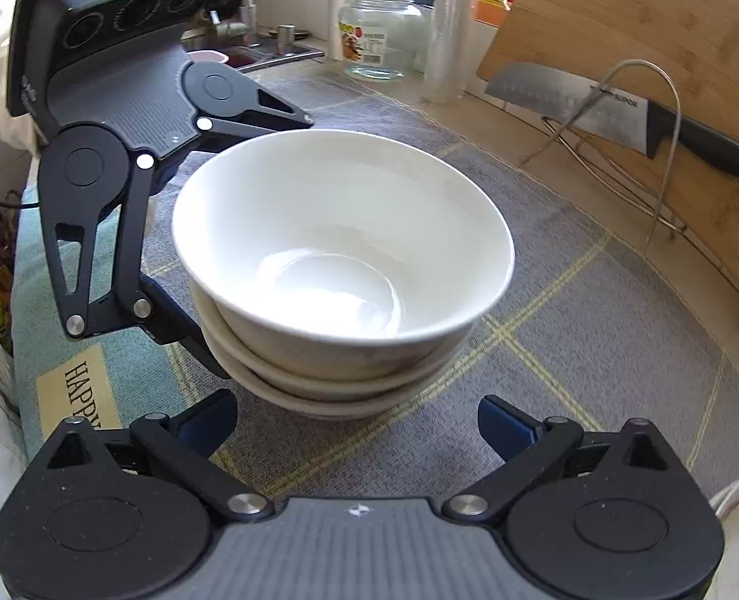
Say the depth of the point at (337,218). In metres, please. 0.155 m
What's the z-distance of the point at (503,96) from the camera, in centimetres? 32.2 cm
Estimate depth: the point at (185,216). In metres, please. 0.102 m
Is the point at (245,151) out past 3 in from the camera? yes
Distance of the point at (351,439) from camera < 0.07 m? no
